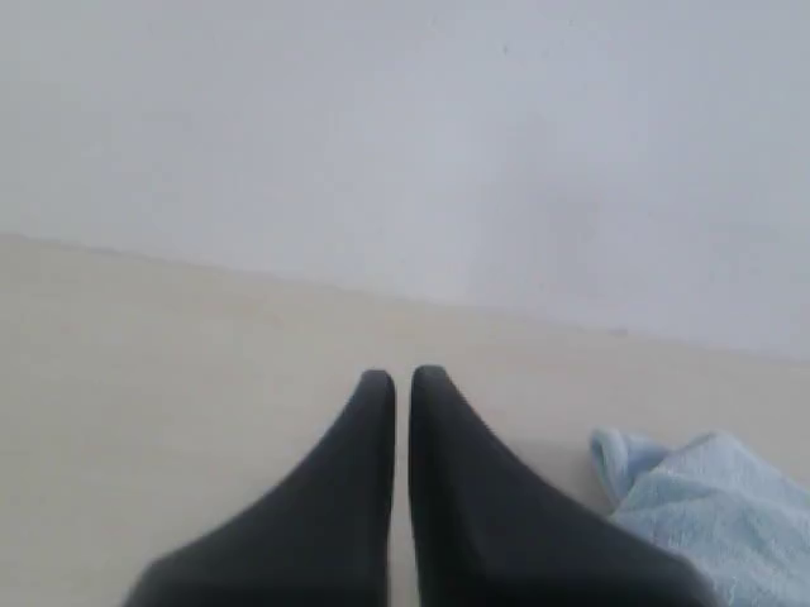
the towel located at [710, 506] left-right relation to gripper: right
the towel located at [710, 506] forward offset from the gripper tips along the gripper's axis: 19.7 centimetres
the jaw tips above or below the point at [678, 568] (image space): above
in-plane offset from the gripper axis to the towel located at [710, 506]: right by 17.8 centimetres, down by 18.4 centimetres
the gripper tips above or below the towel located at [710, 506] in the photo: above
